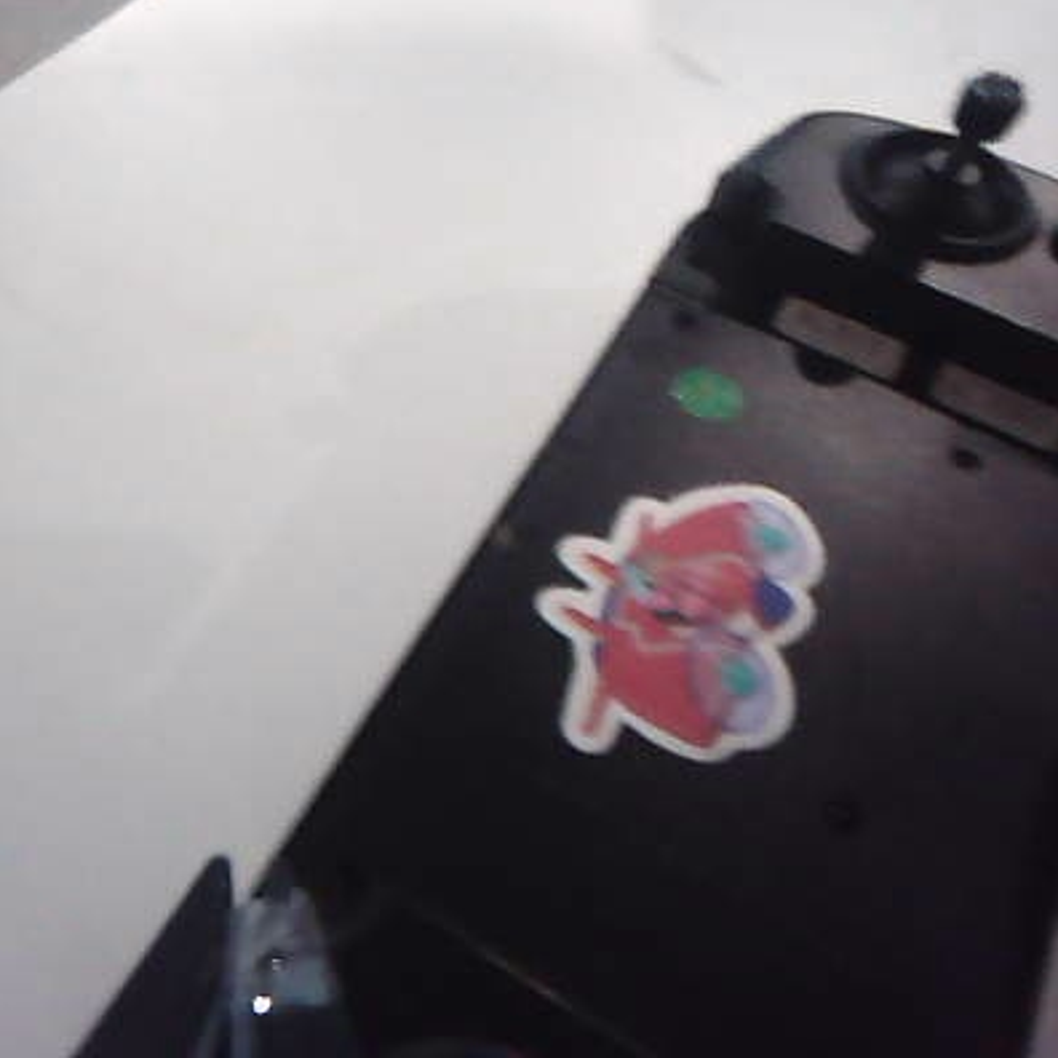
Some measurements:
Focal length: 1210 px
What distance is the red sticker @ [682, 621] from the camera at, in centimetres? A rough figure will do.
Approximately 16 cm.
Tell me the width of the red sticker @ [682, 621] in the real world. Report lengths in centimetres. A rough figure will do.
Approximately 4 cm.
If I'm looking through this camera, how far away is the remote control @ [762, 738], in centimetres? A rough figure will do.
Approximately 15 cm.
